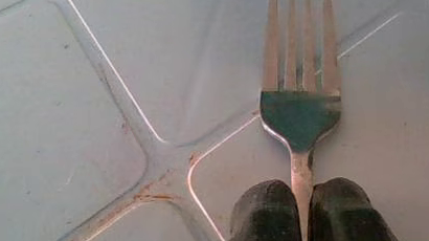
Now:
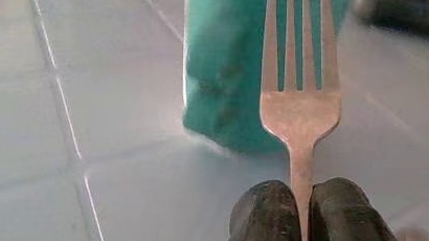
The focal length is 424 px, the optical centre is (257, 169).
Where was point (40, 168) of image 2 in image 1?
out of view
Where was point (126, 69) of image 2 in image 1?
out of view
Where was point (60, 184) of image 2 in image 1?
out of view
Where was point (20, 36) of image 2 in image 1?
out of view
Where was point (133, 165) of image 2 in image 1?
out of view
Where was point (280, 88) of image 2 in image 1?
moved
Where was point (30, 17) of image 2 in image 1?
out of view
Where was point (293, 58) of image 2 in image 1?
moved
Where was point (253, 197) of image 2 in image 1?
on the gripper
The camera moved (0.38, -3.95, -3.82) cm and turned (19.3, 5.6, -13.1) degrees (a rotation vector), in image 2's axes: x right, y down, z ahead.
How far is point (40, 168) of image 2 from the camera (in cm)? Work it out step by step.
Match in image 1: out of view, so can't triangulate
Depth ~ 20.4 cm
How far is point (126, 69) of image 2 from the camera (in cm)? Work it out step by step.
Match in image 1: out of view, so can't triangulate
Depth ~ 29.8 cm
